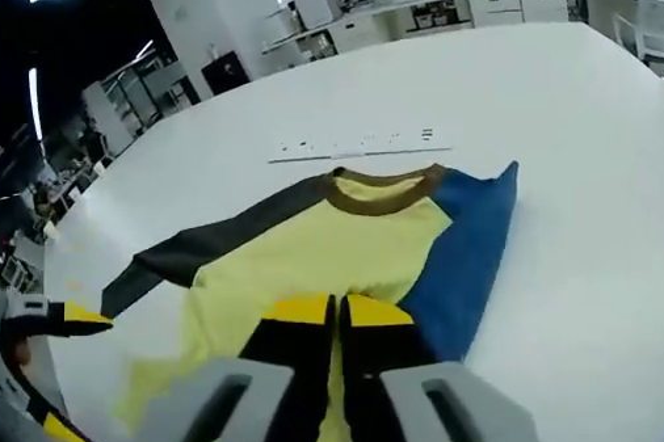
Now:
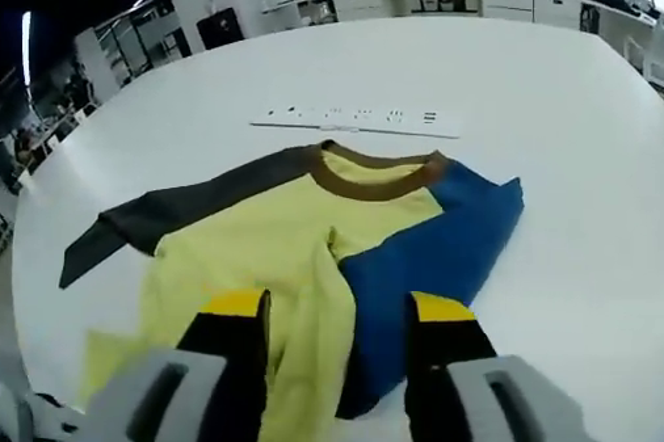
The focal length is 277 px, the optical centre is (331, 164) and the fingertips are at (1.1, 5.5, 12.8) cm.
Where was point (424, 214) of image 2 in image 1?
[431, 221]
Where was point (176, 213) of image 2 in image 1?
[209, 246]
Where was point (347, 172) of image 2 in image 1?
[358, 193]
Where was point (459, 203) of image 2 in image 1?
[459, 206]
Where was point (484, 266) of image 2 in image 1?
[494, 264]
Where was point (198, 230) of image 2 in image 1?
[233, 259]
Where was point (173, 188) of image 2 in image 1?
[204, 225]
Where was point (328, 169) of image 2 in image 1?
[341, 193]
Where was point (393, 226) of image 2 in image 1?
[405, 236]
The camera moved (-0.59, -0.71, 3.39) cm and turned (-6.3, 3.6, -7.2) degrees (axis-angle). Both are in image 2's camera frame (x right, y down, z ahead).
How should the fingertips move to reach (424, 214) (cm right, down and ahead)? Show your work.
In image 1: (431, 221)
Lens distortion: small
With the camera's turn undone = (431, 221) rotated by (6.3, -3.6, 7.2) degrees = (404, 200)
Shift in x = 404 - 424 = -20 px
Pixels from centre = 404 - 331 = 73 px
Depth = (focal length × move right - pixels from centre × move ahead) / shift = (277 × (-0.59) - 73 × 3.39) / (-20) = (-163.43 - 247.47) / (-20) = -410.9 / (-20) = 20.5 cm
Right of the camera ≈ 7.2 cm
Down from the camera ≈ 3.9 cm
From the fingertips = (right, down, depth) - fingertips = (7.2, 3.9, 20.5) - (1.1, 5.5, 12.8) = (6.1, -1.6, 7.7) cm
Between the fingers? no
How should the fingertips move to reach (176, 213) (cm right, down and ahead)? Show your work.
In image 1: (209, 246)
Lens distortion: too large to triangulate
Estimated depth ≈ 26.7 cm
Right of the camera ≈ -17.1 cm
Down from the camera ≈ 5.3 cm
From the fingertips = (right, down, depth) - fingertips = (-17.1, 5.3, 26.7) - (1.1, 5.5, 12.8) = (-18.2, -0.2, 13.9) cm
Between the fingers? no
